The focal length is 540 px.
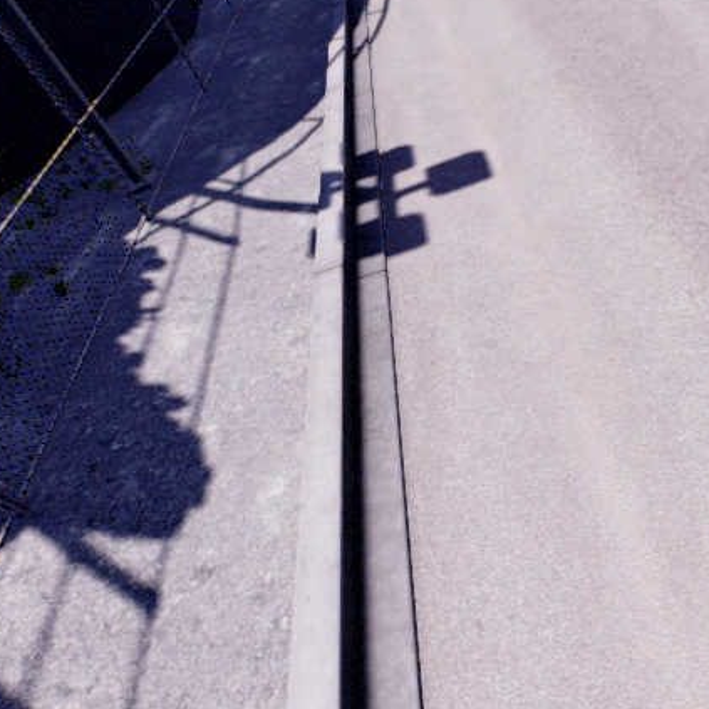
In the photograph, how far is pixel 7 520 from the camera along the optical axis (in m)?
5.17

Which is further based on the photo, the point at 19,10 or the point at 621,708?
the point at 19,10

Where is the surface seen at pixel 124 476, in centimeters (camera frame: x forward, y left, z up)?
(538, 223, -123)

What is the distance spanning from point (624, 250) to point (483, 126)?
131 inches

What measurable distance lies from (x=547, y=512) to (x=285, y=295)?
435 centimetres

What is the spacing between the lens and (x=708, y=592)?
2651 millimetres

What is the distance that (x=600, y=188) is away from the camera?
214 inches

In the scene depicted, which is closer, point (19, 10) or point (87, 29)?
point (19, 10)

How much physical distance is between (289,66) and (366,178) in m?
6.74

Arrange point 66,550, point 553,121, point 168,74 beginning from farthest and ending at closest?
point 168,74 → point 553,121 → point 66,550

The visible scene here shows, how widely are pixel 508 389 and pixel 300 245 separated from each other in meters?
4.16

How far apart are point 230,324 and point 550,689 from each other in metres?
5.34

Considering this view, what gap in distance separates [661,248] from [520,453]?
233 centimetres

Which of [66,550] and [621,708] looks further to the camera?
[66,550]

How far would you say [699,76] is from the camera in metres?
6.10

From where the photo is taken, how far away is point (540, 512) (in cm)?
336

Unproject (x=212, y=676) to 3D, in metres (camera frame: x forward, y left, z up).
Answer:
(3.72, 1.02, -2.33)

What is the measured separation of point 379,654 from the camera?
10.1 feet

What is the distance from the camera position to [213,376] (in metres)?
6.21

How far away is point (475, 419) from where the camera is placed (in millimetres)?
4094

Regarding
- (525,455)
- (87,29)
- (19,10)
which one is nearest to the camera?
(525,455)

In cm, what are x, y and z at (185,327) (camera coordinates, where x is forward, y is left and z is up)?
(695, 206, 28)

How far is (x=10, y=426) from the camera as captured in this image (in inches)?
257
